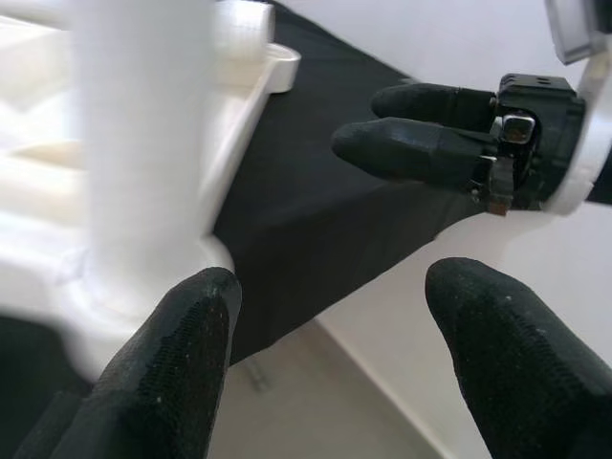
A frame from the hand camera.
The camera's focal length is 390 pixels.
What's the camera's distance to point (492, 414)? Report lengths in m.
From the lens, point (492, 414) is about 0.073 m away.
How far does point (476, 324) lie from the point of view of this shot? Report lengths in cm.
The camera sees point (476, 324) at a depth of 7.9 cm.
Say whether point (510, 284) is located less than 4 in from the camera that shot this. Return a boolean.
True
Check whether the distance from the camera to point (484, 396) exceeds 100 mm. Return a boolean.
False
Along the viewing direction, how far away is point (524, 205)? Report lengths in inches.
The range from the camera to point (524, 205) is 7.1 in.
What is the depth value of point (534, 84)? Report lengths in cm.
The distance between the lens and point (534, 84) is 17.5 cm.
